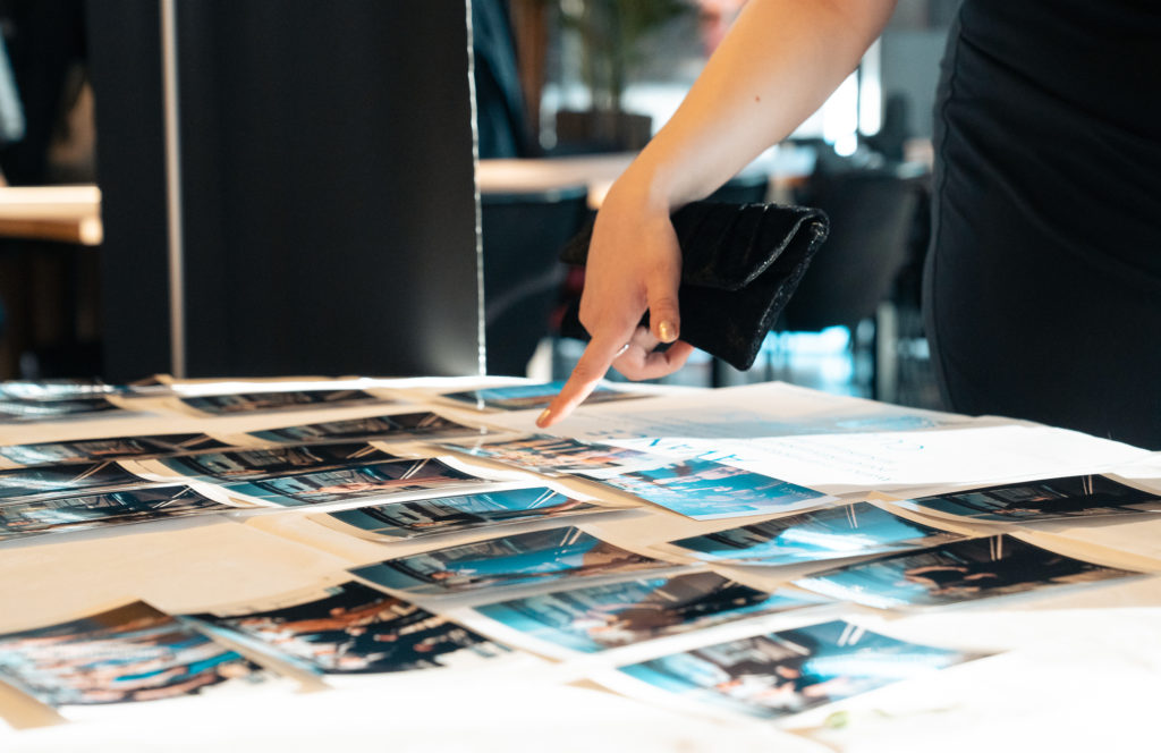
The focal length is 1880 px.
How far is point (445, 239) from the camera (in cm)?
160.6
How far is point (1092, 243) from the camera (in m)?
1.378
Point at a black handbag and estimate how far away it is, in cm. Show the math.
Position in the image: (728, 271)
Edge pixels: (561, 324), (825, 236)
Apparent size = √((825 − 561)² + (324 − 236)²) = 278 px
Real size ≈ 18.4 cm
Distance = focal length × real size ÷ apparent size = 1880 × 18.4 ÷ 278 = 124.4 cm
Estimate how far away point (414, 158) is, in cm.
159.6
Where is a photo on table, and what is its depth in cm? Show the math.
Position in the image: (790, 669)
Edge pixels: (620, 669), (982, 656)
Apparent size = √((982 − 620)² + (669 − 656)²) = 362 px
Real size ≈ 16.5 cm
Distance = focal length × real size ÷ apparent size = 1880 × 16.5 ÷ 362 = 85.7 cm
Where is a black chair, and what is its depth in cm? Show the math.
Position in the image: (858, 260)
Edge pixels: (872, 171), (872, 391)
Apparent size = 391 − 171 = 220 px
Real size ≈ 43.9 cm
Distance = focal length × real size ÷ apparent size = 1880 × 43.9 ÷ 220 = 375.1 cm
